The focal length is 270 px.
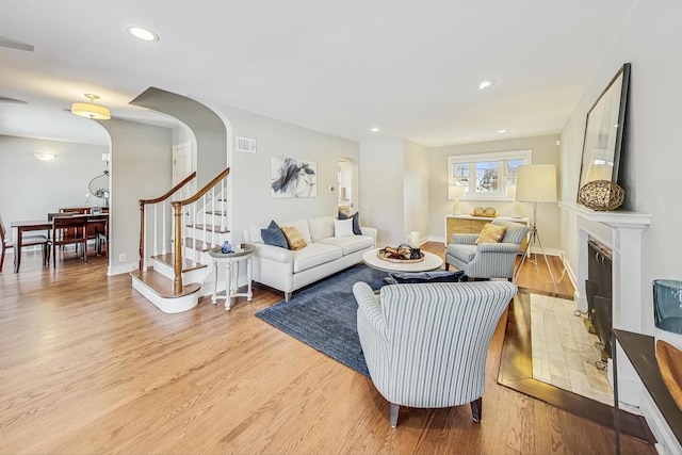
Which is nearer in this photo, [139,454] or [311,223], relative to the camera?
[139,454]

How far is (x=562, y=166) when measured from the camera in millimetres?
4980

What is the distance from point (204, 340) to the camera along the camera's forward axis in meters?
2.48

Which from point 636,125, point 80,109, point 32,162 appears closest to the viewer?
point 636,125

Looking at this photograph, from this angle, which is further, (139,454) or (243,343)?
(243,343)

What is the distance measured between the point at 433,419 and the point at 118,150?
565 centimetres

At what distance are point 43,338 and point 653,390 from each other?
13.4 feet

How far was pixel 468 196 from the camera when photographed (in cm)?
671

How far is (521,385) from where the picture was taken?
1905mm

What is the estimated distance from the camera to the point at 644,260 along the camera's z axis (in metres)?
1.60

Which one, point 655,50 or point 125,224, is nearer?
point 655,50

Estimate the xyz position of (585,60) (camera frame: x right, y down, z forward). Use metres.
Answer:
(2.24, -1.53, 2.49)

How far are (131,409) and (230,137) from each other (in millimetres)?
3120

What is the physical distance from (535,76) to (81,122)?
683cm

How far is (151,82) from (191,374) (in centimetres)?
296

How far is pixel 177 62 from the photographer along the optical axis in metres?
2.46

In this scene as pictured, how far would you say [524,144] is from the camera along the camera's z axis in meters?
5.89

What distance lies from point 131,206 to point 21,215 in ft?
12.2

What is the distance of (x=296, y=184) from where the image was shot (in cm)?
468

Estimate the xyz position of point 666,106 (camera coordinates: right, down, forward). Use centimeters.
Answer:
(170, -63, 142)

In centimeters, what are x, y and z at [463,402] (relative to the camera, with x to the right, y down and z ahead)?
(68, 98, 152)

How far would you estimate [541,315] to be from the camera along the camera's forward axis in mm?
2955

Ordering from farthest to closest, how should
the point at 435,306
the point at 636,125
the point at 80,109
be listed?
1. the point at 80,109
2. the point at 636,125
3. the point at 435,306
